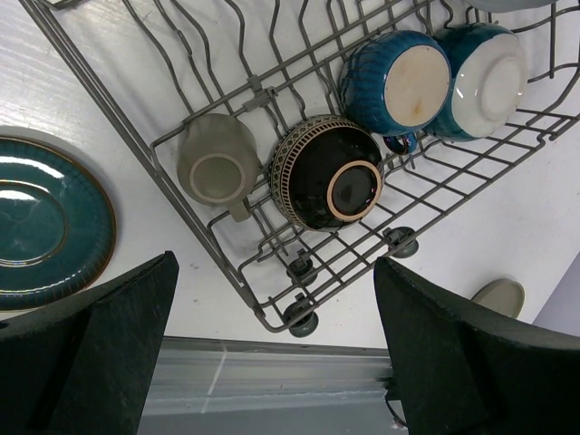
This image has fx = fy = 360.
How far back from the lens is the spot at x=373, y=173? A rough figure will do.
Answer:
12 in
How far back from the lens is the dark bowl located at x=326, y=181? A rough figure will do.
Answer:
11 in
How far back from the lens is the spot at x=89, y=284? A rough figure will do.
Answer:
12 in
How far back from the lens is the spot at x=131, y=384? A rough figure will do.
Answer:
4 in
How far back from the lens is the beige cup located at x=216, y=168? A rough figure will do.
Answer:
10 in
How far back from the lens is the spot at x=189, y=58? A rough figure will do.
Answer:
11 in
